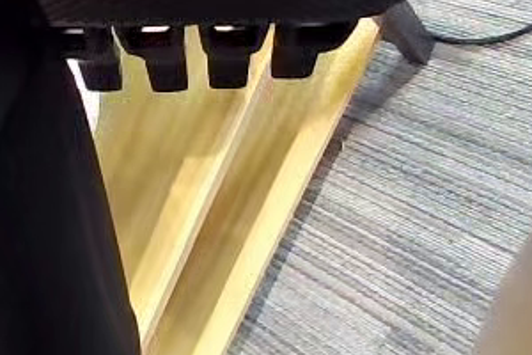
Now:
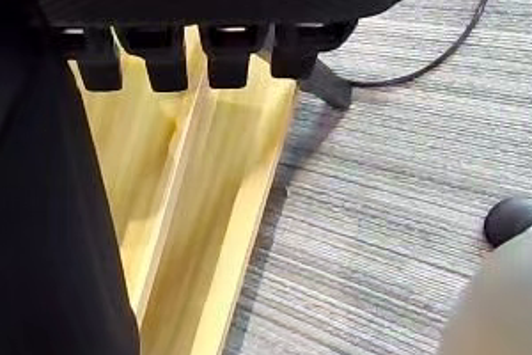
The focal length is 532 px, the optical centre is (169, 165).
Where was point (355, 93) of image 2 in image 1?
[437, 48]
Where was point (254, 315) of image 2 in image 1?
[287, 265]
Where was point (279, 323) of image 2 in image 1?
[311, 277]
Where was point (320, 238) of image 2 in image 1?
[369, 198]
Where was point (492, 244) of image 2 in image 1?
out of view
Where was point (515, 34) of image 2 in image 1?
out of view
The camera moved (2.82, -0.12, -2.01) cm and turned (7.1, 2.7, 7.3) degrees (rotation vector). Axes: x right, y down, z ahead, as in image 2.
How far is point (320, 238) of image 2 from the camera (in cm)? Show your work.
Same point in image 1: (369, 198)
Lens distortion: small
Without the rotation = (369, 198) rotated by (-7.1, -2.7, -7.3) degrees = (350, 240)
Shift in x = 350 - 320 = 30 px
Pixels from centre = 350 - 169 = 181 px
Depth = (focal length * move right - pixels from centre * move ahead) / shift = (532 * 2.82 - 181 * (-2.01)) / 30 = (1500.24 - (-363.81)) / 30 = 1864.05 / 30 = 62.1 cm
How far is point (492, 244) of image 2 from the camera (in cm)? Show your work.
Same point in image 1: out of view, so can't triangulate
Depth ≈ 52.0 cm
